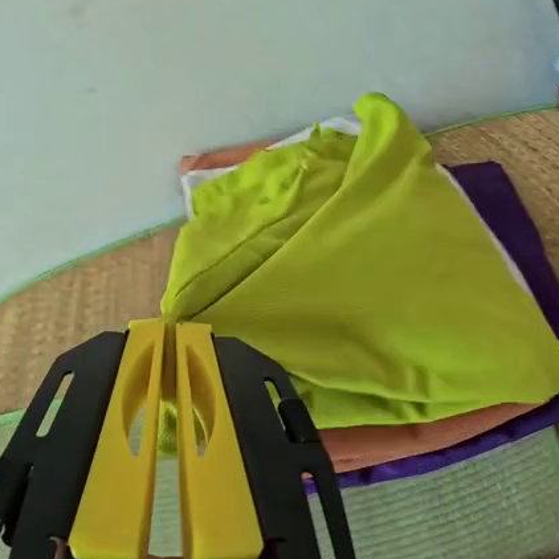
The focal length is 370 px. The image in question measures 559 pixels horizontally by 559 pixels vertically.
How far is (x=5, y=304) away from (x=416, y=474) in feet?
2.618

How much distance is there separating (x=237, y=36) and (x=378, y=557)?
0.649 m

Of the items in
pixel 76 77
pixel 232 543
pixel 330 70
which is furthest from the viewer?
pixel 330 70

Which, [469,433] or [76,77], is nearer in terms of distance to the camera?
[469,433]

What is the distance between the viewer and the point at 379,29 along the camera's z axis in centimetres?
54.3

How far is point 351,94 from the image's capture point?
0.611 m

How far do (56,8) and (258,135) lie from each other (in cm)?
37.2

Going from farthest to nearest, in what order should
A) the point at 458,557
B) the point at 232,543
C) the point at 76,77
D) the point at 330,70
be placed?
the point at 330,70, the point at 76,77, the point at 458,557, the point at 232,543

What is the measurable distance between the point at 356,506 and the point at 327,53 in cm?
60.8

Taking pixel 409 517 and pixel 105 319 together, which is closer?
pixel 409 517

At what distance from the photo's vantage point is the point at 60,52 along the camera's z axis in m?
0.426

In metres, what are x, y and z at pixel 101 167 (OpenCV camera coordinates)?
(-0.287, -0.198, 0.567)

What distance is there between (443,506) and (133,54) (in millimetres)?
657

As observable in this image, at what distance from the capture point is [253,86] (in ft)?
1.830

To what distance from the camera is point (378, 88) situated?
2.013 feet

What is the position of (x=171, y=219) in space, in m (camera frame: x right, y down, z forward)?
(-0.196, -0.116, 0.673)

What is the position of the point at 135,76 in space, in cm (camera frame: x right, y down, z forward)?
(-19.3, -31.2, 49.1)

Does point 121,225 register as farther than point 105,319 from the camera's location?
Yes

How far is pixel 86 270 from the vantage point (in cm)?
63.6

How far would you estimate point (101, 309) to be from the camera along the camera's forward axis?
21.98 inches

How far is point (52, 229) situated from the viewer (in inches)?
23.93

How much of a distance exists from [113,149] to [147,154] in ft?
0.190

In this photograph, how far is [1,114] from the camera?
0.448 meters
